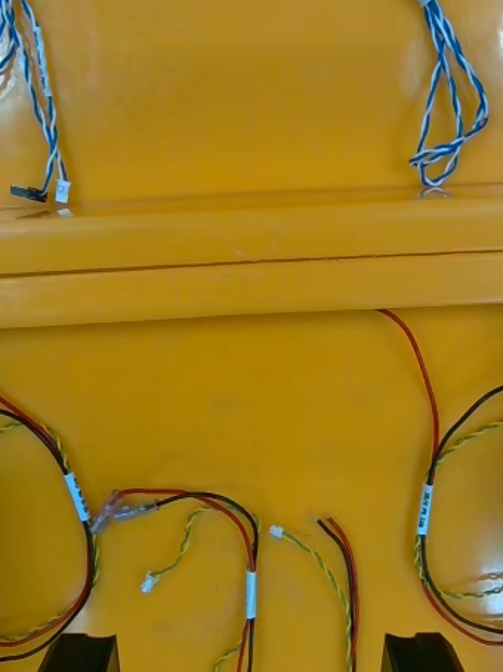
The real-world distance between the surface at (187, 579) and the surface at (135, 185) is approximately 18 cm.
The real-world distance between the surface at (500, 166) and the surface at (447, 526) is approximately 16 cm.
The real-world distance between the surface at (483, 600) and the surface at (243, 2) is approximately 27 cm.
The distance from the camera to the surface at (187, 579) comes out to 27 cm.
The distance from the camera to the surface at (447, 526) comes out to 26 cm.
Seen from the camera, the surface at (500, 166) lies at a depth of 23 cm.
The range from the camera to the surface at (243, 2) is 21 cm.
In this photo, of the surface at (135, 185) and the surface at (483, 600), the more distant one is the surface at (483, 600).
